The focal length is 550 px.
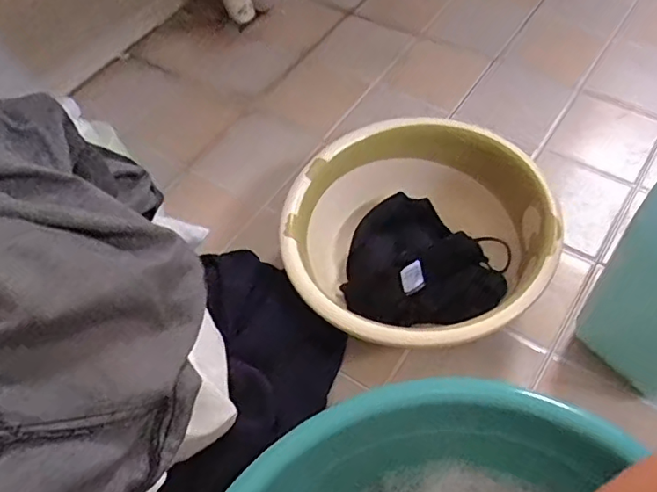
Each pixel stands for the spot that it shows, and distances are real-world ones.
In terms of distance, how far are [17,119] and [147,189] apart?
12.7cm

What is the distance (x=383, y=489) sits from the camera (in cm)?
53.0

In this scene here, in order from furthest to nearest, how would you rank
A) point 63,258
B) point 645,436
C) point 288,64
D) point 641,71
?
point 288,64 → point 641,71 → point 645,436 → point 63,258

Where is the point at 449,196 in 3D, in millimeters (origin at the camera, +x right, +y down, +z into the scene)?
(168, -67, 742)

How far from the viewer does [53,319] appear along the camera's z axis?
0.34m

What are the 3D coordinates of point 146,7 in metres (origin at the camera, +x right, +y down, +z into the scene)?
(-0.321, -0.429, 1.065)

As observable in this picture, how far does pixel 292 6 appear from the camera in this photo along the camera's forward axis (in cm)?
111.2

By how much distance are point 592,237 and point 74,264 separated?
635mm

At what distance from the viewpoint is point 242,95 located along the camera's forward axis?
101.6 centimetres

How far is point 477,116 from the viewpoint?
0.87 meters

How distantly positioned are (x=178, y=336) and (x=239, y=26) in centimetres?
86.1

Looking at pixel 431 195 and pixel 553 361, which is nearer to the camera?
pixel 553 361

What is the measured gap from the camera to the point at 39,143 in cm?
46.0

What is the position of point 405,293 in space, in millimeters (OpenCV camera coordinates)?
(93, 57, 649)

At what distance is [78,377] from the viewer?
1.209 feet

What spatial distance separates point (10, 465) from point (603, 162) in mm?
796

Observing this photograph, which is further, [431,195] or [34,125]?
[431,195]

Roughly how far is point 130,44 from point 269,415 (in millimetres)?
773

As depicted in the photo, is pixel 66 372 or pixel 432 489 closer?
pixel 66 372

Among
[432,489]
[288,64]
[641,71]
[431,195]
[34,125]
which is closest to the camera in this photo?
[34,125]

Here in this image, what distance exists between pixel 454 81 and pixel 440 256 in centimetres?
39.1

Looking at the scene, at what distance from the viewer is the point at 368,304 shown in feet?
2.17

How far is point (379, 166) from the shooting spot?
72.8 centimetres
